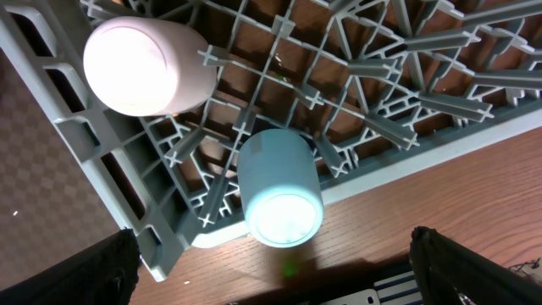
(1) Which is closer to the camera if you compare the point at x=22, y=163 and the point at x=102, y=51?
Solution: The point at x=102, y=51 is the nearer one.
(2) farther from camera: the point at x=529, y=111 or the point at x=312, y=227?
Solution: The point at x=529, y=111 is more distant.
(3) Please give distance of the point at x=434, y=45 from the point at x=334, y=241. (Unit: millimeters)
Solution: It's about 226 mm.
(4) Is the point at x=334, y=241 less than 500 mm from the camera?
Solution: yes
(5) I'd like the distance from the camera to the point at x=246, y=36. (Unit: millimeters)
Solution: I'd estimate 253 mm.
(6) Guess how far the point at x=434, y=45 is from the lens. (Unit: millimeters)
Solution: About 215 mm from the camera.
